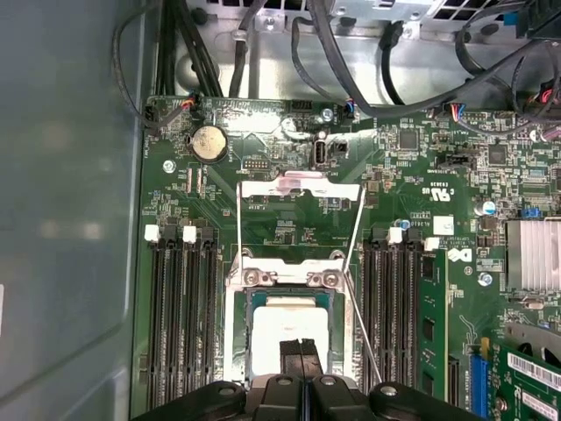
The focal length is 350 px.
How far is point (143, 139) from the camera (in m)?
0.208
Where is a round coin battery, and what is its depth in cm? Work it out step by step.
Pixel: (209, 142)
Opposite edges: (189, 144), (227, 144)
Size in pixels = 227 − 189 = 38 px
Physical size ≈ 2.2 cm
Distance = focal length × physical size / size in pixels = 350 × 2.2 / 38 = 20.3 cm
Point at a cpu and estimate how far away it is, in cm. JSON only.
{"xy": [289, 314], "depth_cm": 19.8}
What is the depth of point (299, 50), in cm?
23.0
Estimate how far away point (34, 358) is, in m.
0.117
